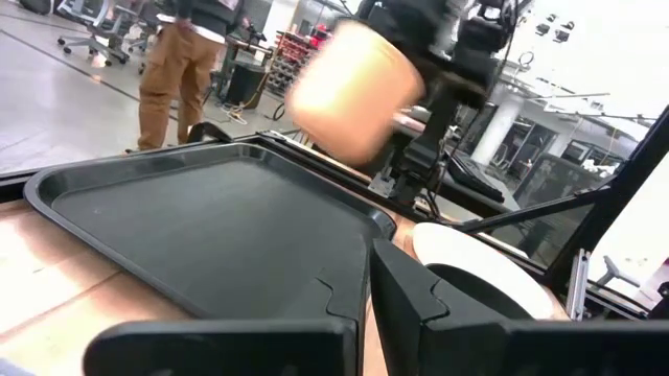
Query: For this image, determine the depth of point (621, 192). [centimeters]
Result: It's roughly 77.3 centimeters from the lens.
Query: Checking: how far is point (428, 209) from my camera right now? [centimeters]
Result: It's about 93.2 centimeters away.
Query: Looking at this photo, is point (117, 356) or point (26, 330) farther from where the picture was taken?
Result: Point (26, 330) is farther.
